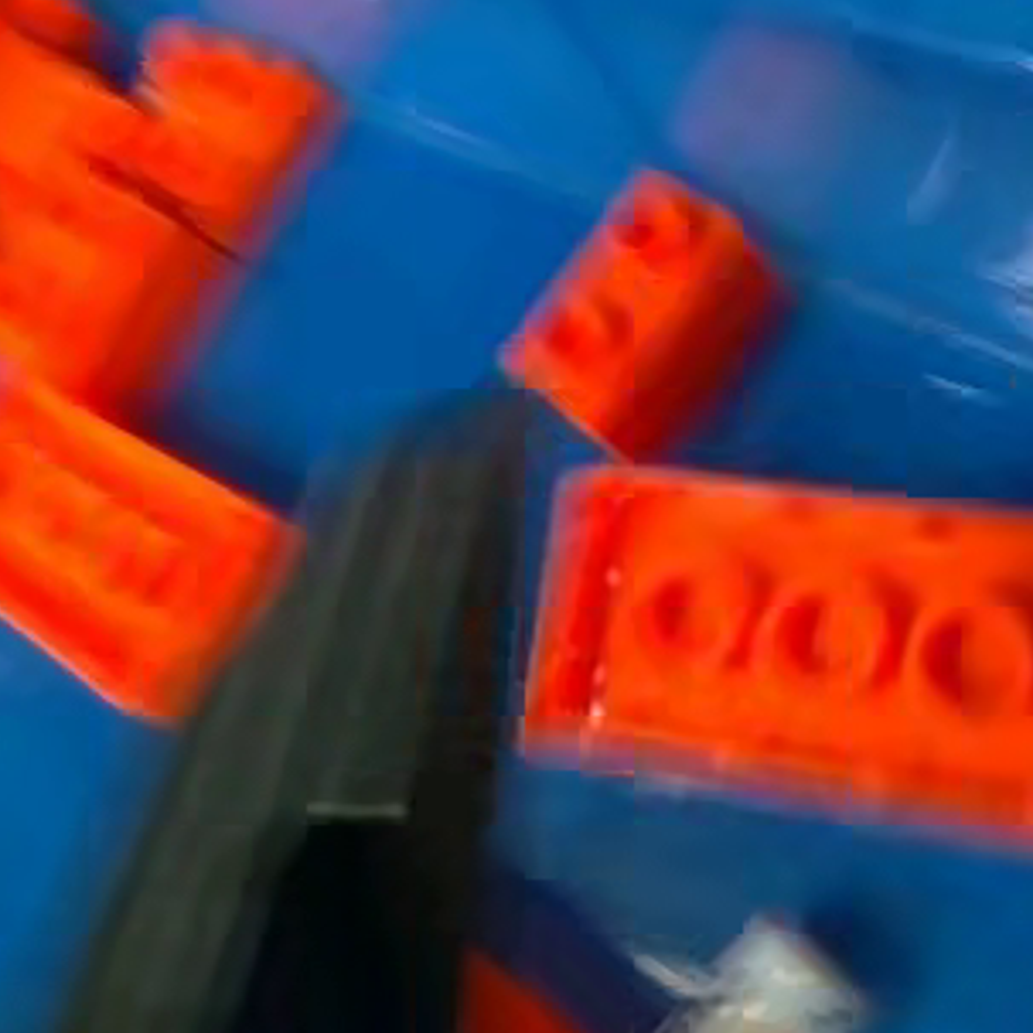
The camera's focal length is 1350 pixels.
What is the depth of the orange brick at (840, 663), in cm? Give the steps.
Actual size ≈ 2.6 cm
Endpoints: (819, 803), (866, 500)
Size in the image = √((866 - 819)² + (803 - 500)²) = 307 px
Depth = focal length · actual size / size in the image = 1350 · 2.6 / 307 = 11.4 cm
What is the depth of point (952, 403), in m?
0.151
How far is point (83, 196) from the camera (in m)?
0.202
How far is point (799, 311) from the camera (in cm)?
16.2
